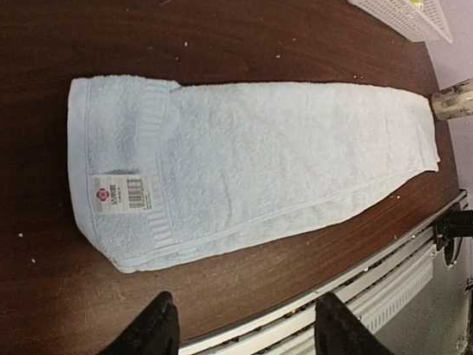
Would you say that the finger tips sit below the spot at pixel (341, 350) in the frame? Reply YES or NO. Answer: NO
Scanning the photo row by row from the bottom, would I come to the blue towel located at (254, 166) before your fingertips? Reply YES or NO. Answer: NO
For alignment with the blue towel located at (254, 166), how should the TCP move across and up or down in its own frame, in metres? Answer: Right: 0.007 metres, down: 0.043 metres
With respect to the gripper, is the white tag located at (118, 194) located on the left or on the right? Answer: Left
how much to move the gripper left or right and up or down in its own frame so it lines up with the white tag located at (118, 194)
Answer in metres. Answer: Left: 0.099 metres, down: 0.025 metres
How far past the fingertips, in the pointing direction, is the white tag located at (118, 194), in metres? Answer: 0.113 metres
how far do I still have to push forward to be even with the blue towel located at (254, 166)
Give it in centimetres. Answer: 20.0 centimetres
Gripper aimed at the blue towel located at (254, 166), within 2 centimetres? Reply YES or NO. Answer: NO
